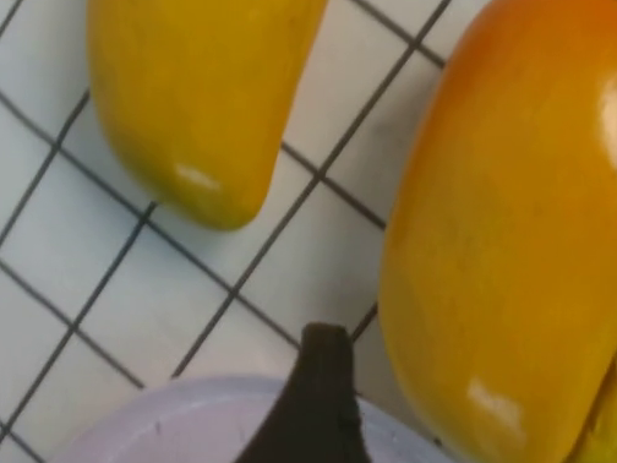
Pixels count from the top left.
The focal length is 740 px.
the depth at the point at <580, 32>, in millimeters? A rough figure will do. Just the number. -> 167
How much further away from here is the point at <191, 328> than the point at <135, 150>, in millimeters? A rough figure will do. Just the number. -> 45
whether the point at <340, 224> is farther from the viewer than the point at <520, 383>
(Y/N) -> Y.
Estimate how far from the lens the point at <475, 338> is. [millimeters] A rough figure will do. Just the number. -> 174
